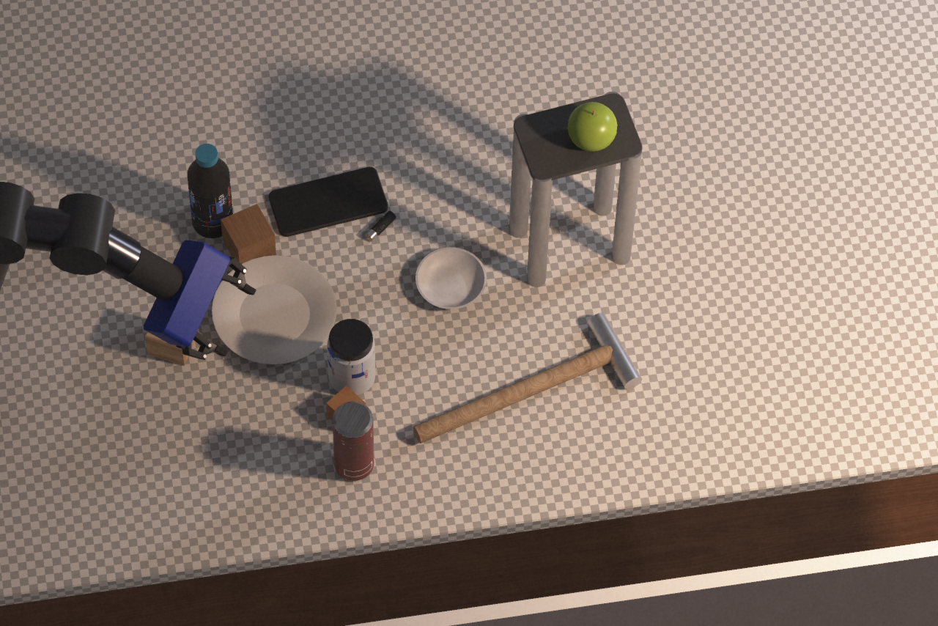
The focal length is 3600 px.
Please determine how far apart the bowl at <451, 278> and the cube at <248, 234> are. Answer: approximately 0.28 metres
Is the surface at <517, 168> in excess of 12 metres from the lens? Answer yes or no. Answer: no
please estimate depth for the bowl at <451, 278> Answer: approximately 4.92 metres
Estimate the true distance between the jar at <351, 356> and the plate at <275, 311>. Answer: approximately 0.20 metres
Is the cube at <248, 234> less than 9 metres away from where the picture was taken? Answer yes or no. Answer: yes
Say the depth of the plate at <275, 311>. Answer: approximately 4.89 metres
